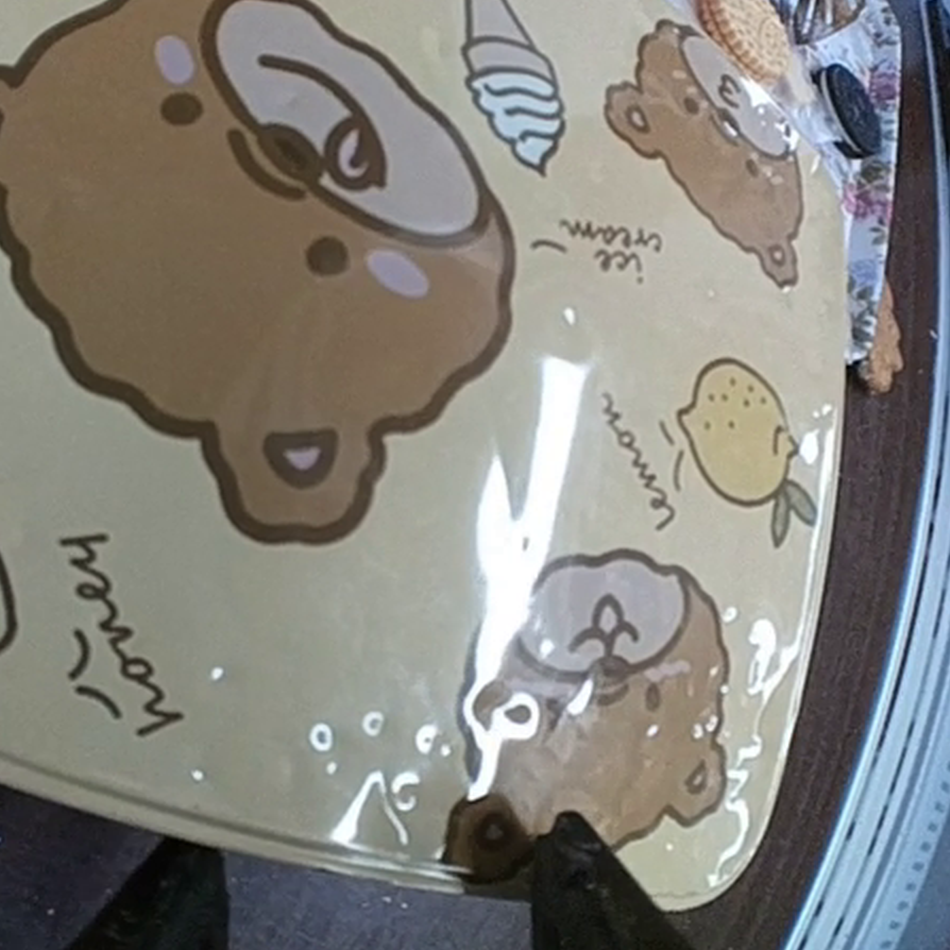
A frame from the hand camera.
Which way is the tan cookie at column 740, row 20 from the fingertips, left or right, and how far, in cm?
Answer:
The lateral offset of the tan cookie at column 740, row 20 from the gripper fingertips is 13.8cm right.
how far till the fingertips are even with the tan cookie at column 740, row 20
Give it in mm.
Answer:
Ignoring sideways offset, the tan cookie at column 740, row 20 is ahead of the fingertips along the approach axis by 200mm.
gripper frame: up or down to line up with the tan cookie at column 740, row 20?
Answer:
For pointing at the tan cookie at column 740, row 20, the required vertical shift in the end effector's frame is up.
